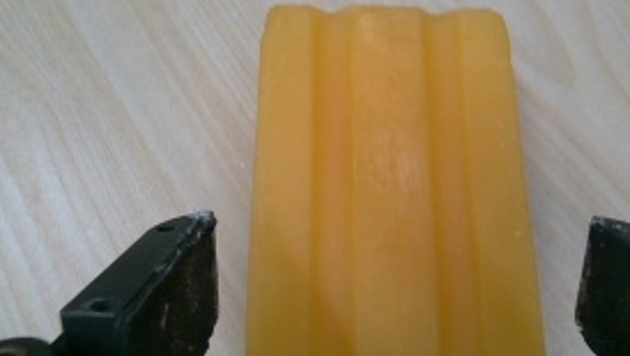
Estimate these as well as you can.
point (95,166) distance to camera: 16.5cm
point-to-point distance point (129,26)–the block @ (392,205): 11.6cm
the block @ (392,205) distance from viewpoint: 12.7cm
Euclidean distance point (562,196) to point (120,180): 14.2cm
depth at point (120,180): 16.3cm
